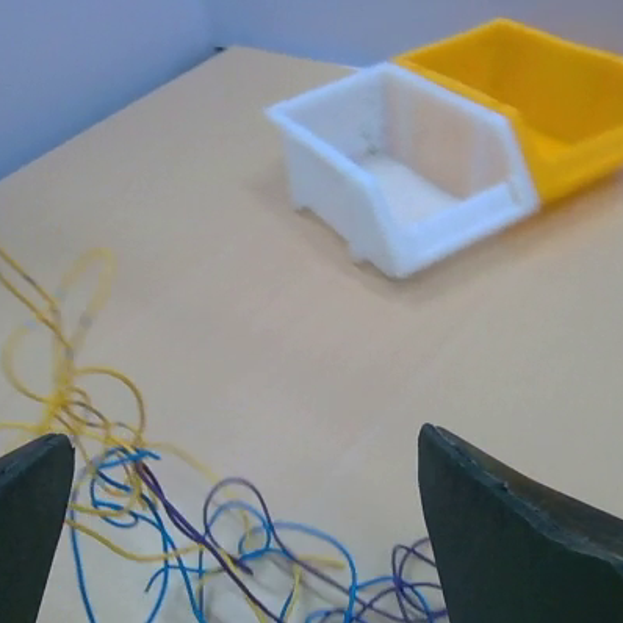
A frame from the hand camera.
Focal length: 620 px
Query: Quick check: width of the white bin near (412, 171)? Round it.
Result: around 7 in
Query: Between the yellow bin near (576, 102) and the white bin near (412, 171), what's the distance? Round it.
Result: around 5 in
Query: What depth does the camera see the yellow bin near (576, 102) at? Round it.
Result: around 20 in
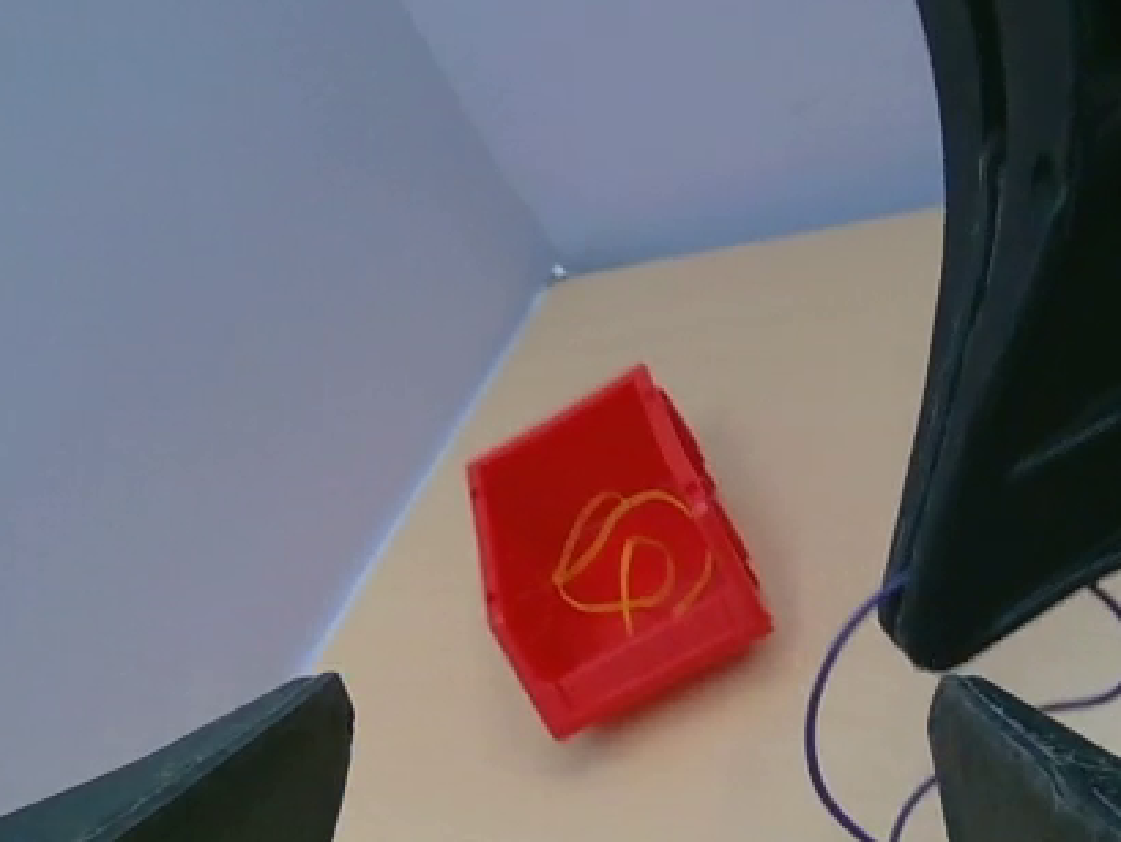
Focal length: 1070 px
Query: Quick check: width of the red bin near (622, 583)? Round it.
Result: around 5 in
Query: What depth does the camera see the red bin near (622, 583) at? Round it.
Result: around 24 in
